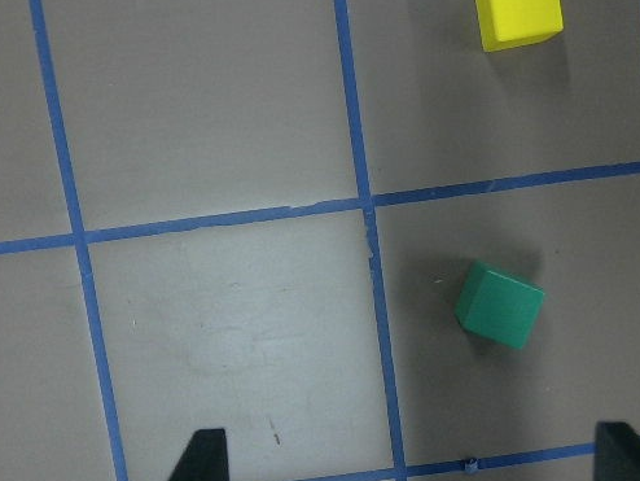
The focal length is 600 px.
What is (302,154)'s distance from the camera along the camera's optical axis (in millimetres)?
490

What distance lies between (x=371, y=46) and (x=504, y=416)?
0.33m

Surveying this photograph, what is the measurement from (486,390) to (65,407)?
360 millimetres

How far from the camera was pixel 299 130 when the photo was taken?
1.597ft

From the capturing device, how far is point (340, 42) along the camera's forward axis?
0.47 m

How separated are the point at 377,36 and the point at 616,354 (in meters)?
0.33

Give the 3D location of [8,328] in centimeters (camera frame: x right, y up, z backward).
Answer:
(-26.1, -7.4, -52.5)

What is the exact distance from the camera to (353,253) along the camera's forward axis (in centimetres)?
49.9

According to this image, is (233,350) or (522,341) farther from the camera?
(233,350)

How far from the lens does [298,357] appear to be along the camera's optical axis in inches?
20.28

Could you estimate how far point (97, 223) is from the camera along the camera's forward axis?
1.664 feet

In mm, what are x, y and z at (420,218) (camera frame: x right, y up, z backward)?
(83, 18, -492)

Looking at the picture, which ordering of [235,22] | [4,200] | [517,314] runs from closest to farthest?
[517,314]
[235,22]
[4,200]

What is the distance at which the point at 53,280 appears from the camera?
20.34 inches

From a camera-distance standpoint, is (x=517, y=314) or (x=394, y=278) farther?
(x=394, y=278)

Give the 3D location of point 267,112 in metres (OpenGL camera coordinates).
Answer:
(-0.042, 0.104, -0.486)

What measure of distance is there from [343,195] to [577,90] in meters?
0.21

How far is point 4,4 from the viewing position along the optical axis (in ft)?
1.59

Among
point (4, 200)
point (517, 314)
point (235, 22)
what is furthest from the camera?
point (4, 200)

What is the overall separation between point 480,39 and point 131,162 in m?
0.30

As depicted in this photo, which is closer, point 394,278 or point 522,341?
point 522,341

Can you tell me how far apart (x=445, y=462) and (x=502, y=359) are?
0.339ft

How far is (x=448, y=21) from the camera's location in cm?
46.7
